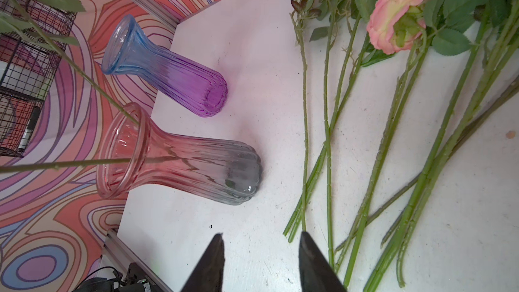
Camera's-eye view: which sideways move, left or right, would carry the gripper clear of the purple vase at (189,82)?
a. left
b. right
b
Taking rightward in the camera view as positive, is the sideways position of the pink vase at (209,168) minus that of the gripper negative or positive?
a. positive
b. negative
b
